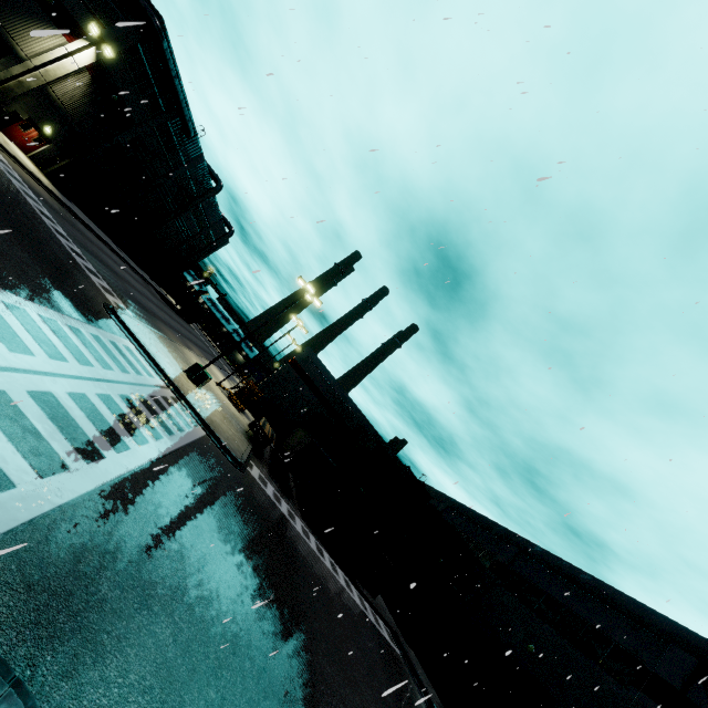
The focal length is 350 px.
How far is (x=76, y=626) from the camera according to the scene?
14.6 ft

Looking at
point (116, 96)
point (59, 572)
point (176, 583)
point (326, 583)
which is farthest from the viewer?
point (116, 96)

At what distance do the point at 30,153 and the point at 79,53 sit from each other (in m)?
9.61

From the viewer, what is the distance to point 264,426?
28.9m

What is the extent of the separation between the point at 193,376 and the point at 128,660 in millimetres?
19214

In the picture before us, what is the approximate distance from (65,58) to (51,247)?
18950 millimetres

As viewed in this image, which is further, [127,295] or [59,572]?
[127,295]

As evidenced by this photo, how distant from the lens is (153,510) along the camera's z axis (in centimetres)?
802

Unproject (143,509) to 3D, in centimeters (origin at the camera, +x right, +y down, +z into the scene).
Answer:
(-458, 338, 769)

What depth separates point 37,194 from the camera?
23.5m

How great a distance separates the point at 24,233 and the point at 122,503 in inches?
552

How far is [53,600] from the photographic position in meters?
4.42

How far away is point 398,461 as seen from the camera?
153 ft

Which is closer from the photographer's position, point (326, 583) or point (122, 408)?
point (122, 408)

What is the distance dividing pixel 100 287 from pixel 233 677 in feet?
68.3

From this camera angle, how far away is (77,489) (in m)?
6.29

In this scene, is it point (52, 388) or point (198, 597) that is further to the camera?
point (52, 388)

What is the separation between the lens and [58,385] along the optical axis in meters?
8.24

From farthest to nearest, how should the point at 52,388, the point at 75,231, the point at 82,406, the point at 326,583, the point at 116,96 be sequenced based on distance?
the point at 116,96 > the point at 75,231 > the point at 326,583 > the point at 82,406 > the point at 52,388

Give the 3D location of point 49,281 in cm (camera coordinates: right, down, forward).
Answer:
(-1119, -266, 1299)

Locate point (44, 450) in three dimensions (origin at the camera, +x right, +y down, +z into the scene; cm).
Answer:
(-546, 171, 625)

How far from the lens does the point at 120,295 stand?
935 inches

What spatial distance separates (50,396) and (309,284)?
17250mm
